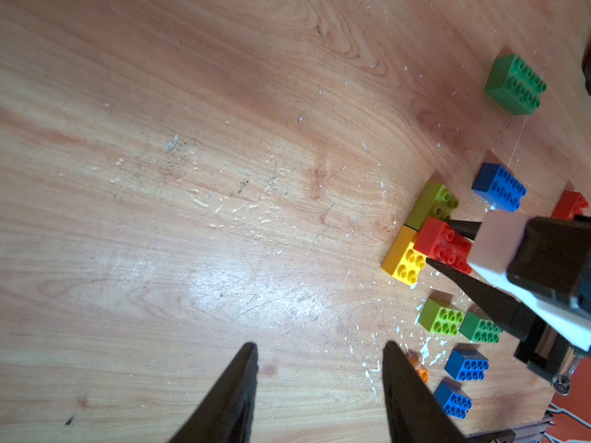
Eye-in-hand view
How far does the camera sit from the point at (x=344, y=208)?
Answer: 0.220m.
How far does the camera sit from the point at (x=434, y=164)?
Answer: 0.242m.
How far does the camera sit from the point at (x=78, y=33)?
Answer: 0.139m.
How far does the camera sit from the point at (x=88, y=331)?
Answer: 0.180m.
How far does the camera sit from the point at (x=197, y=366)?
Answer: 0.214m.
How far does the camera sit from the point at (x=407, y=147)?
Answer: 0.225m.
